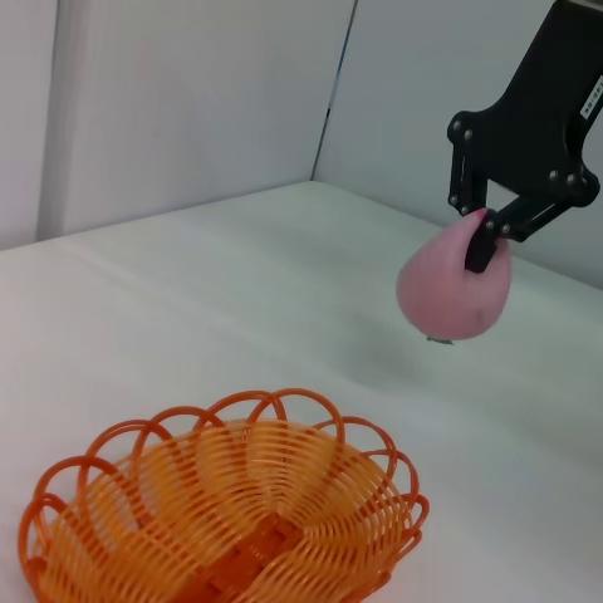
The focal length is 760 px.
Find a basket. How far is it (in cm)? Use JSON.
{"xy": [220, 515], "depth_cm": 32.5}
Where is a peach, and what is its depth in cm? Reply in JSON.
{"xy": [455, 295], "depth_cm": 42.3}
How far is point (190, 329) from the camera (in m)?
0.497
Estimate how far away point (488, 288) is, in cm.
42.8
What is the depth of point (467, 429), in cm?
48.0
